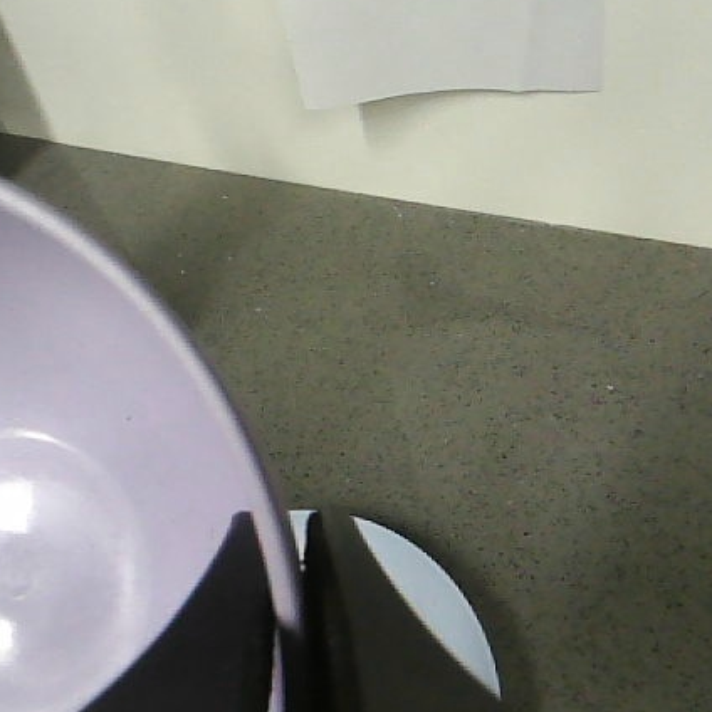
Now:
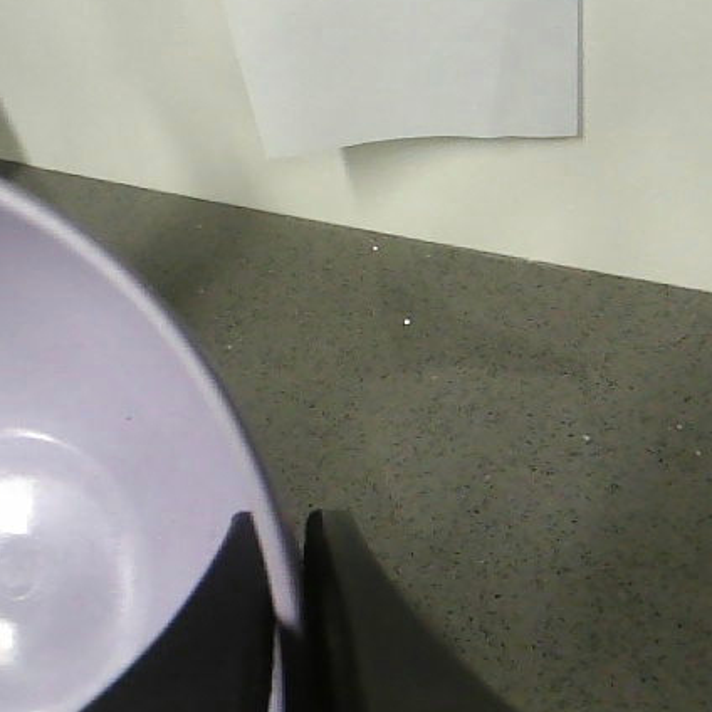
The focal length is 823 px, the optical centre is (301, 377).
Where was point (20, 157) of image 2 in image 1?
[46, 134]
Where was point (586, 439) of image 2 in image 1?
[610, 388]
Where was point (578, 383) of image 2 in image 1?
[601, 337]
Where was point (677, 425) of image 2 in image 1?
[697, 374]
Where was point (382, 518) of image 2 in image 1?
[412, 464]
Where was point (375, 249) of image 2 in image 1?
[399, 216]
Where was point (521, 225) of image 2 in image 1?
[543, 189]
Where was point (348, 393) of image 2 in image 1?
[376, 350]
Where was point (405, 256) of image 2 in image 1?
[429, 222]
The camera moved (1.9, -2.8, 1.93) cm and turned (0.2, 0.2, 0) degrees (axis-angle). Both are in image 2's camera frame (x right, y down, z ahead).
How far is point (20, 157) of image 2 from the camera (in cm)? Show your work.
Match in image 1: (46, 134)
Lens distortion: small
With the camera's turn undone = (46, 134) rotated by (-0.2, -0.2, 0) degrees = (43, 137)
Shift in x = 43 − 20 = 23 px
Pixels from centre = 43 − 301 = -258 px
Depth = (focal length × move right − pixels from centre × move ahead) / shift = (823 × 1.9 − (-258) × 1.93) / 23 = (1563.7 − (-497.94)) / 23 = 2061.64 / 23 = 89.6 cm
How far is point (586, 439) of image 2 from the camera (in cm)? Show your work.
Match in image 1: (610, 388)
Lens distortion: small
With the camera's turn undone = (610, 388) rotated by (-0.2, -0.2, 0) degrees = (607, 391)
Shift in y = 391 − 439 = -48 px
Pixels from centre = 391 − 377 = 14 px
Depth = (focal length × move down − pixels from centre × move ahead) / shift = (823 × (-2.8) − 14 × 1.93) / (-48) = (-2304.4 − 27.02) / (-48) = -2331.42 / (-48) = 48.6 cm
